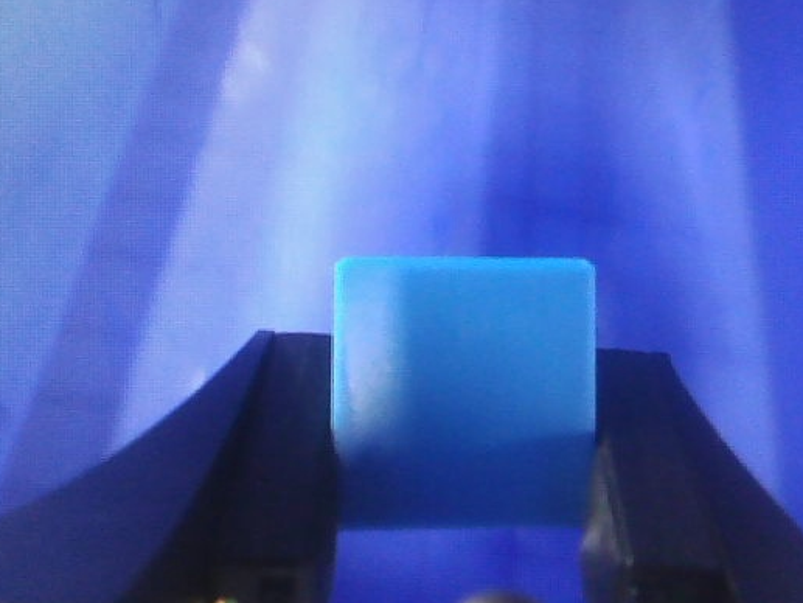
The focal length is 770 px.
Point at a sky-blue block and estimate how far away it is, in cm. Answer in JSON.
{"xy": [466, 353], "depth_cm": 9.6}
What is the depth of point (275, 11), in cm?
40.0
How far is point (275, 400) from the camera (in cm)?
10.1
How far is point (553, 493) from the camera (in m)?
0.097
